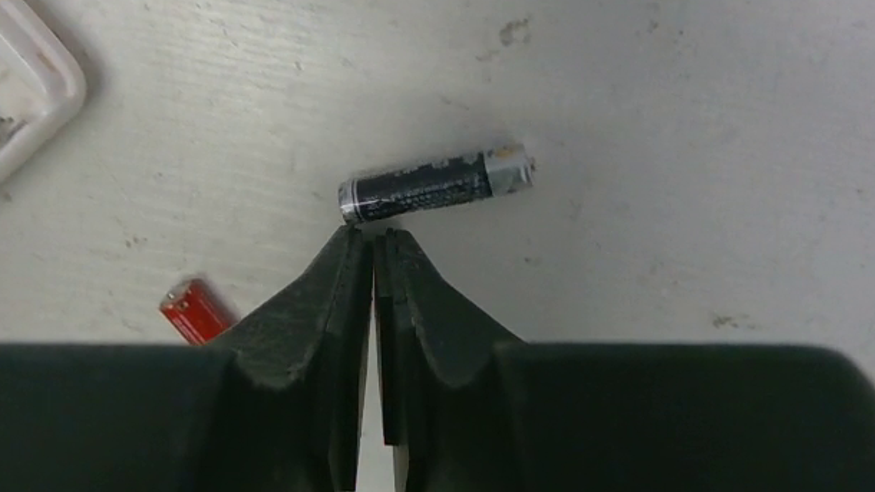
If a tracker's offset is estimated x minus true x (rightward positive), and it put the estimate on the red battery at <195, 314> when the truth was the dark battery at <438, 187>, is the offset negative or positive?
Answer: Negative
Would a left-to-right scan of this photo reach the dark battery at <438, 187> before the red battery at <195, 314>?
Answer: No
